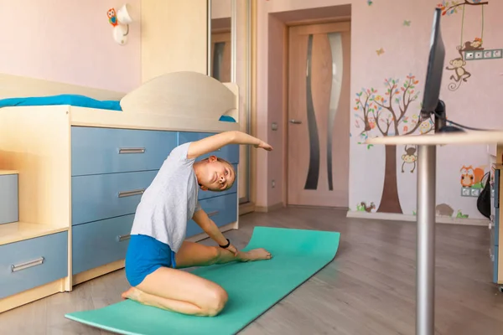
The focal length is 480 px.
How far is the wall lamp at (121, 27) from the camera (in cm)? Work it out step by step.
Endpoints: (113, 7), (123, 44)
Real size ≈ 27.7 cm
Size in the image = √((123 − 113)² + (44 − 7)²) = 38 px
Depth = focal length × real size / size in the image = 480 × 27.7 / 38 = 349.9 cm
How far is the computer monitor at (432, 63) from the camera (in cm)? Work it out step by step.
Endpoints: (441, 11), (427, 117)
Real size ≈ 25.1 cm
Size in the image = √((441 − 427)² + (117 − 11)²) = 107 px
Depth = focal length × real size / size in the image = 480 × 25.1 / 107 = 112.6 cm
